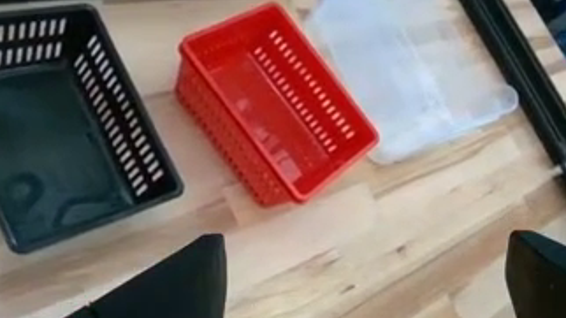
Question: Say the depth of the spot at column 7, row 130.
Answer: 40.2 centimeters.

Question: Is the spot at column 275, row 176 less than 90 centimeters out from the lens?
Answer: yes

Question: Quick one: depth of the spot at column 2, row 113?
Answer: The depth is 40.6 centimeters.

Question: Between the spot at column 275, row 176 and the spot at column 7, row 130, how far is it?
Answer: It's about 18.9 centimeters.

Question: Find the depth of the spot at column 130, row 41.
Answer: Approximately 48.8 centimeters.

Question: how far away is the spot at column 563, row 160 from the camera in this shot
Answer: Roughly 73.2 centimeters from the viewpoint.

